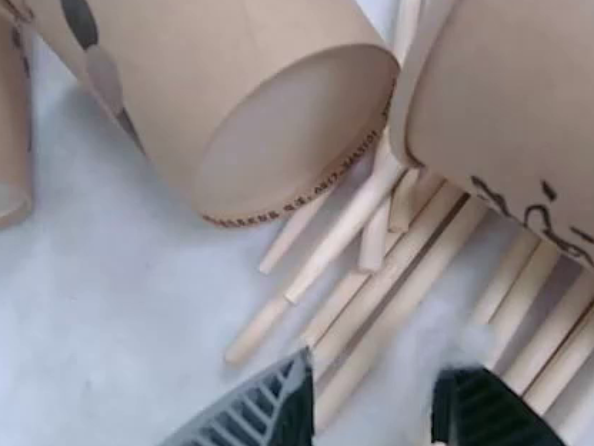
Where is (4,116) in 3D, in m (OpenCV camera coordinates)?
(-0.071, -0.026, 0.168)

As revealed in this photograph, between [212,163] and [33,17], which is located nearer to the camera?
[212,163]

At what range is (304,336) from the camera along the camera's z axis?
15.1cm

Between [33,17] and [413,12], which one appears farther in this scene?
[413,12]

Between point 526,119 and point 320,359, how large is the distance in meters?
0.08

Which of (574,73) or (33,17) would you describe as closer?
(574,73)

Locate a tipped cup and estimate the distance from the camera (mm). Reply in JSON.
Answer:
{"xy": [224, 42], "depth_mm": 117}

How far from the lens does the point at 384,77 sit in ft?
0.44

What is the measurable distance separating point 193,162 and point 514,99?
0.06m

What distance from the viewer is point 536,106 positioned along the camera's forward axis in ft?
0.29

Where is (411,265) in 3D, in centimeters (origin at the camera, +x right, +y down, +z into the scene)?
(2.8, 1.0, 15.3)

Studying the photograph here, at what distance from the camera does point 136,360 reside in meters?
0.17

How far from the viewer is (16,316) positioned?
0.18m

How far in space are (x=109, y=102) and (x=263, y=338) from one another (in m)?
0.06

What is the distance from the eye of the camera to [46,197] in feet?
0.63

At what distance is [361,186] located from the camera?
0.15m

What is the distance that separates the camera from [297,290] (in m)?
0.15
